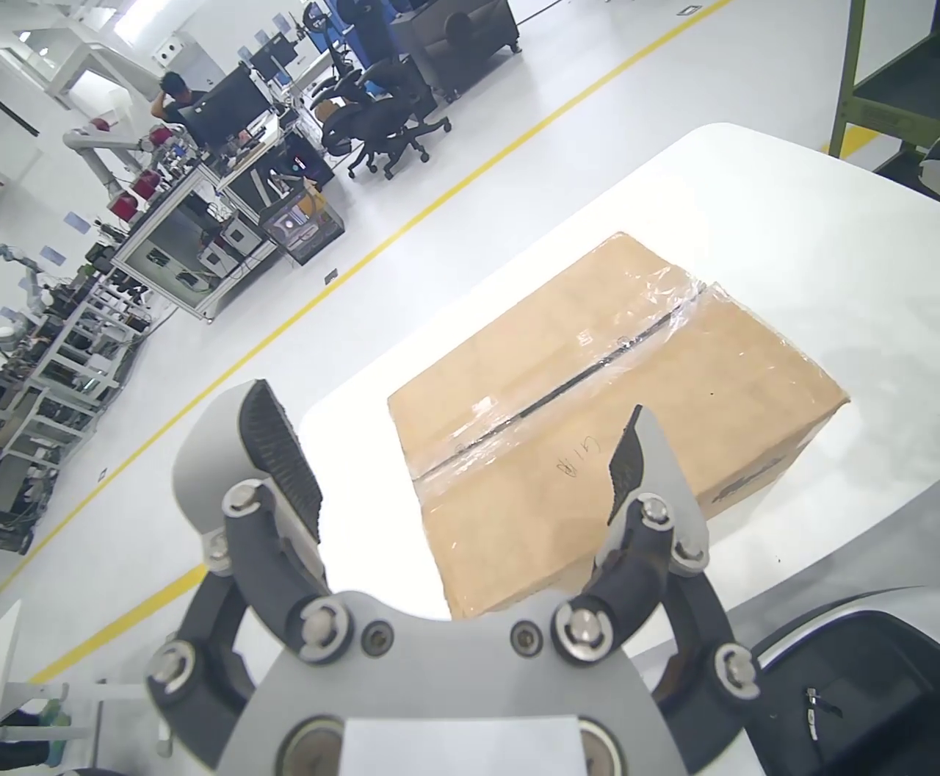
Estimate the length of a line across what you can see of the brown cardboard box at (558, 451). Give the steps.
Physical span ~ 28.6 cm
Endpoints: (430, 542), (752, 316)
Apparent span = sqrt((752 - 430)**2 + (542 - 316)**2) = 393 px
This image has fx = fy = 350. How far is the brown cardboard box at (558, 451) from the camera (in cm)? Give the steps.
Distance = focal length * physical span / apparent span = 350 * 28.6 / 393 = 25.5 cm
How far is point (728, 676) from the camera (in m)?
0.061
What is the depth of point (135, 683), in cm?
141.8
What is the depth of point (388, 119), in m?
2.540
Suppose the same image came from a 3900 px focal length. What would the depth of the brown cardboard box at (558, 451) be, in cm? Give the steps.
Distance = focal length * physical span / apparent span = 3900 * 28.6 / 393 = 283.8 cm
